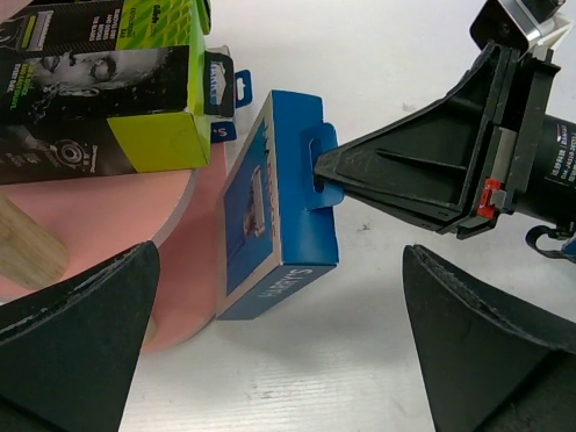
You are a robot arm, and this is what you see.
What's the camera's distance to the blue pack at pixel [276, 229] (inches)? Just the number. 9.7
Could you figure out which of point [239, 90] and point [181, 416] is farther away? point [239, 90]
How far away does point [489, 245] sit from the point where this was shot (inches)? Just the number. 18.0
What's the range from the camera to point [152, 423] (inches)? Just the number. 15.7
How far from the camera would you say point [49, 423] is (inches)? Just the number. 3.4
Which of these two is further from the camera: point [323, 263], point [336, 378]? point [336, 378]
What is the distance between point [489, 245] and the blue pack at pixel [276, 229], measured point to point (inches)? Just the number. 11.8
